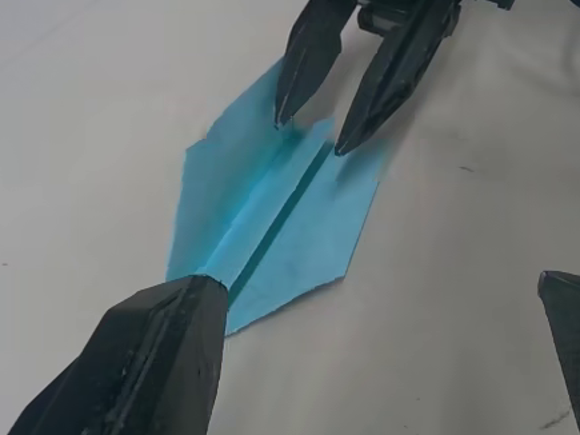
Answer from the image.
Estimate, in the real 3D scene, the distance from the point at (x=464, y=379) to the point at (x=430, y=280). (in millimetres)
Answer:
roughly 43 millimetres
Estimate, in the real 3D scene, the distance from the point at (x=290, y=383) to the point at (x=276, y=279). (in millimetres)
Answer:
roughly 42 millimetres
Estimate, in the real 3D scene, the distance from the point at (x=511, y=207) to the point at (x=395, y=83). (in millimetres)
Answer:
roughly 73 millimetres
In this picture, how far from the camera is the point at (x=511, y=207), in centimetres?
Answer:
It's 21.9 centimetres away.
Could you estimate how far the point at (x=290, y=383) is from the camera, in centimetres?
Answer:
Around 18.2 centimetres.
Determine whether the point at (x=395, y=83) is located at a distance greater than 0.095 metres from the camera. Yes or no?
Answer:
yes
